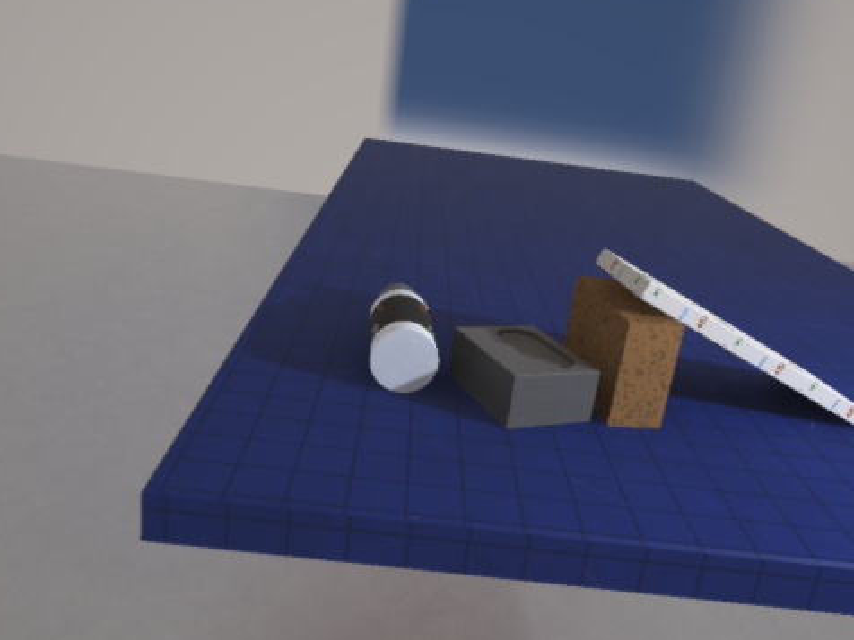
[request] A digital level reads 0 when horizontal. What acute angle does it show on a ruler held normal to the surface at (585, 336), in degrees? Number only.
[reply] 0
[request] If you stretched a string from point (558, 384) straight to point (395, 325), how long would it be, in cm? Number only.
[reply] 11
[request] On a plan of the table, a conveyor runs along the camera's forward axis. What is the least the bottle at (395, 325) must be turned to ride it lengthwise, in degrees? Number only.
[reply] 6
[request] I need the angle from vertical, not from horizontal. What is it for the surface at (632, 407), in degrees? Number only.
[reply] 0
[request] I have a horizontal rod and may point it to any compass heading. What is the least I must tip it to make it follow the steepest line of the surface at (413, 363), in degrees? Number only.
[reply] 90
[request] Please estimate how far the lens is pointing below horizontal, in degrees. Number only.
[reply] 18
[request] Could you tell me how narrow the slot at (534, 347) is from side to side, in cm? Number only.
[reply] 3
